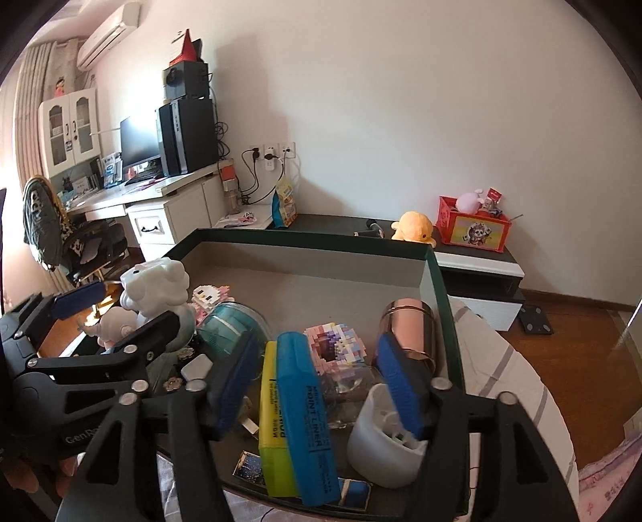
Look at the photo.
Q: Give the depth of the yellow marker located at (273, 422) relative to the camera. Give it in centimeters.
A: Approx. 11.4 centimeters.
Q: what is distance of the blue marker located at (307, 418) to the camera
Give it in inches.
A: Approx. 4.3 inches.
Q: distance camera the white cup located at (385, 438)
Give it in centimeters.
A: Approx. 9.4 centimeters.
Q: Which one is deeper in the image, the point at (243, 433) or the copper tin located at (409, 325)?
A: The copper tin located at (409, 325).
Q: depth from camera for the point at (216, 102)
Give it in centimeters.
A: Approx. 103.5 centimeters.
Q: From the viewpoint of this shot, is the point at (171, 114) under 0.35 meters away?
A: No.
